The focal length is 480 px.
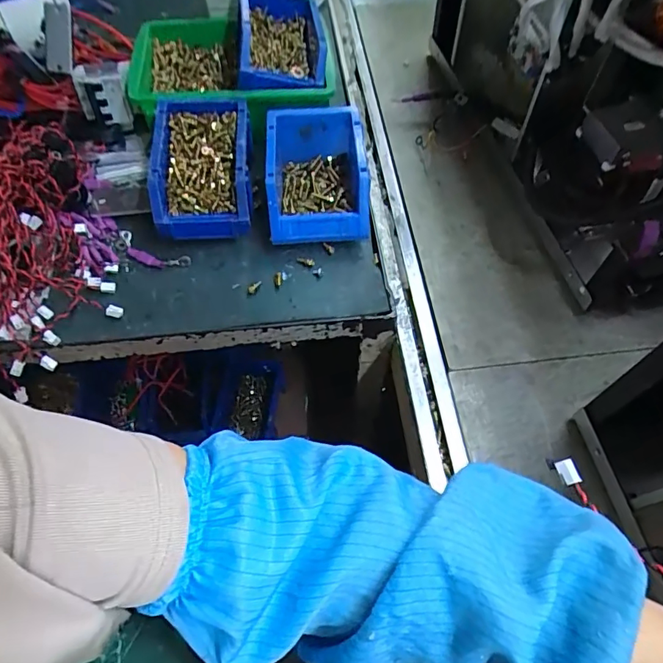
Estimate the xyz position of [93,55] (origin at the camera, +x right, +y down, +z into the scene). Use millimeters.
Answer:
(-324, -376, 651)

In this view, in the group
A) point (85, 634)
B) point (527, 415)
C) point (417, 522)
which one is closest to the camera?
point (85, 634)

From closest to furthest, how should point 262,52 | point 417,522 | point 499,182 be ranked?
point 417,522, point 262,52, point 499,182

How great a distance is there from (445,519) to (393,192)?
483mm

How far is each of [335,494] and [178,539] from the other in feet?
0.263

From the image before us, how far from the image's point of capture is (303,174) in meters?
0.599

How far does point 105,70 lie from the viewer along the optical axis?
601 millimetres

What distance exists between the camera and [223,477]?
0.742ft

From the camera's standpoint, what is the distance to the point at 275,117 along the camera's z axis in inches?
22.12

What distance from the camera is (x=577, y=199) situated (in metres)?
0.512

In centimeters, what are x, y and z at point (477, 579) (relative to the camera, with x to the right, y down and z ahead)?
(6.2, 10.4, 20.1)

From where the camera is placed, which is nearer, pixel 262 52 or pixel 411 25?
pixel 262 52

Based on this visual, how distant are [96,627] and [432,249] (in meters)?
0.491

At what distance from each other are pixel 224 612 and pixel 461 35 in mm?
779

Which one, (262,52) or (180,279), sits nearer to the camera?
(180,279)

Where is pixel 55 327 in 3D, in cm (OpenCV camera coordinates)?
(-27.6, -0.4, 47.9)

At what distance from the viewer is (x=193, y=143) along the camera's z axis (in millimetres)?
545

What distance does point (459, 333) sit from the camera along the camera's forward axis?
50.9cm

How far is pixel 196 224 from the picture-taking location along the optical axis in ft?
1.709

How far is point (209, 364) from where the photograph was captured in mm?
854

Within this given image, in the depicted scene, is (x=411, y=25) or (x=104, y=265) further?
(x=411, y=25)

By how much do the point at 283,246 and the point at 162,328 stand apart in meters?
0.158
